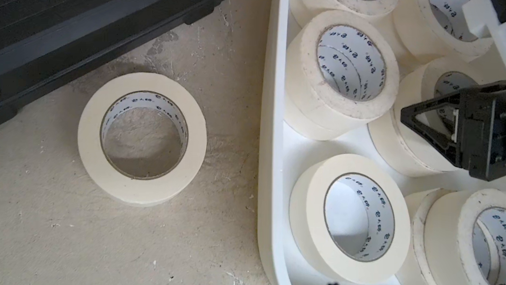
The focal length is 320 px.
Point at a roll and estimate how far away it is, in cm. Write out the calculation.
Pixel: (139, 89)
Opposite edges: (96, 92), (188, 183)
Apparent size = sqrt((188 - 96)^2 + (183 - 92)^2) = 129 px
Physical size ≈ 11.6 cm
Depth = focal length * physical size / apparent size = 320 * 11.6 / 129 = 28.8 cm
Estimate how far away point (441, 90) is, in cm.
33.7
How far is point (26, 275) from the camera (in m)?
0.267
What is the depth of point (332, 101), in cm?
30.0
